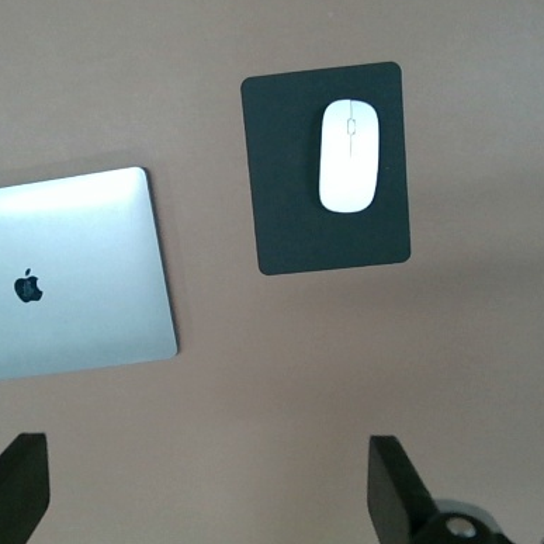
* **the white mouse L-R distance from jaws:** Right 115 millimeters.
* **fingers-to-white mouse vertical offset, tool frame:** Up 126 millimeters.
